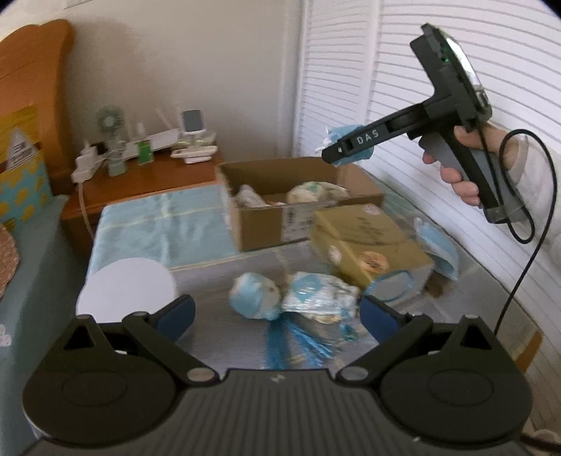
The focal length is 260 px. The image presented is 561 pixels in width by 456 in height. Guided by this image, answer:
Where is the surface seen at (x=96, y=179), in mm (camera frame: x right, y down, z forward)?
(-546, -169, 638)

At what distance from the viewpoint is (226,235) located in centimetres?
37.0

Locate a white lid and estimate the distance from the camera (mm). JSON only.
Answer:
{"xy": [128, 286], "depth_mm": 199}

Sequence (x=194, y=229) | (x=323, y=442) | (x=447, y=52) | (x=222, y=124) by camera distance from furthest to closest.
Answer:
(x=222, y=124) > (x=194, y=229) > (x=447, y=52) > (x=323, y=442)

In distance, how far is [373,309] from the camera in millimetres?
116

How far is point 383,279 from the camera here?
9.18 inches

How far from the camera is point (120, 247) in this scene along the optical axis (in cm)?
33.6

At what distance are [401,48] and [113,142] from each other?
78.7 centimetres

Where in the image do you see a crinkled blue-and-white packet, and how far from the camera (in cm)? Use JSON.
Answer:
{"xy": [317, 293], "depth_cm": 24.0}

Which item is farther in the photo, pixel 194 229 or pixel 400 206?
pixel 400 206

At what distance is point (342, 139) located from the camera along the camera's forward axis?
21.7 centimetres

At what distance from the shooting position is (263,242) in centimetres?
34.3

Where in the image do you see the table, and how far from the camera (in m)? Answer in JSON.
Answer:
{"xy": [210, 277], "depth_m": 0.306}

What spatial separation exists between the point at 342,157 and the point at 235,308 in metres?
0.178

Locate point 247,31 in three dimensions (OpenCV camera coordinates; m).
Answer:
(-0.112, -0.757, 0.748)

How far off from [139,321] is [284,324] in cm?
19.5

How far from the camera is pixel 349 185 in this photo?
1.483 feet

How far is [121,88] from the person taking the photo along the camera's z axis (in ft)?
2.287

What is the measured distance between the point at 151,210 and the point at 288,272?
0.866 ft

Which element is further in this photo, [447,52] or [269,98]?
[269,98]

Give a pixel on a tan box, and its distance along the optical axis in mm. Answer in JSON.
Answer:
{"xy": [368, 239], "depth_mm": 279}
